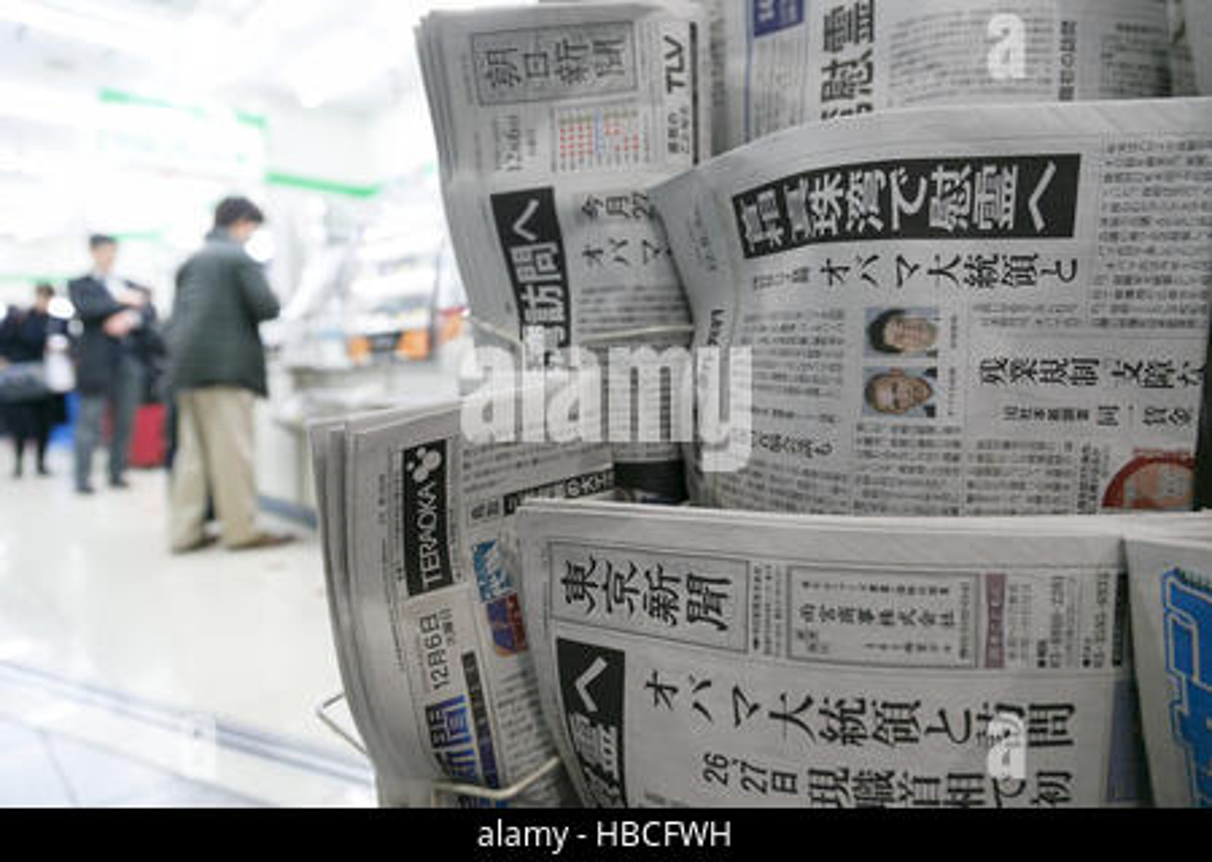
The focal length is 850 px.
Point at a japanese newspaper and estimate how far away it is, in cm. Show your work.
Pixel: (830, 658)
Edges: (534, 637), (1132, 680)
Apparent size = √((1132 − 534)² + (680 − 637)²) = 600 px
Physical size ≈ 26.0 cm
Depth = focal length × physical size / apparent size = 850 × 26.0 / 600 = 36.8 cm
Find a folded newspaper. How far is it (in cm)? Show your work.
Pixel: (437, 593)
Edges: (421, 410), (453, 782)
Apparent size = √((453 − 421)² + (782 − 410)²) = 373 px
Physical size ≈ 18.7 cm
Depth = focal length × physical size / apparent size = 850 × 18.7 / 373 = 42.6 cm
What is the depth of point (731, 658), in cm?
38.3
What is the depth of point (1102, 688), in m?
0.356
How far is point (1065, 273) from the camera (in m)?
0.383
